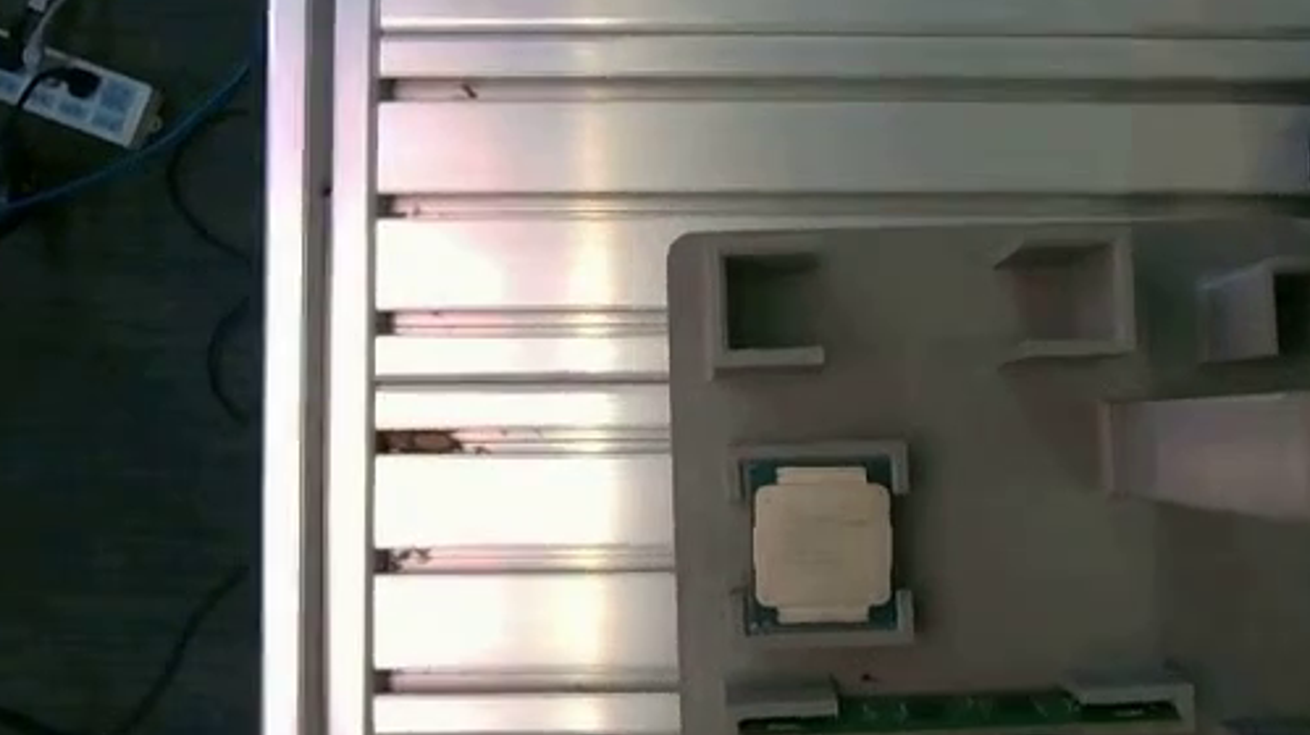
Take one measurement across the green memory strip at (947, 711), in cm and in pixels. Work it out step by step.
True size: about 13.4 cm
Edge pixels: (743, 719), (1171, 704)
Size in the image = sqrt((1171 - 743)^2 + (719 - 704)^2) = 428 px
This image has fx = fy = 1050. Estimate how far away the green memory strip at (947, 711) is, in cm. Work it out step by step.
Distance from the camera = focal length * true size / size in the image = 1050 * 13.4 / 428 = 32.9 cm
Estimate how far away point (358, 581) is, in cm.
34.2
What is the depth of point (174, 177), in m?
1.150
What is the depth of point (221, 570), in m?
1.140
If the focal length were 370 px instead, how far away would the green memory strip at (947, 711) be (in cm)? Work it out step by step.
Distance from the camera = focal length * true size / size in the image = 370 * 13.4 / 428 = 11.6 cm
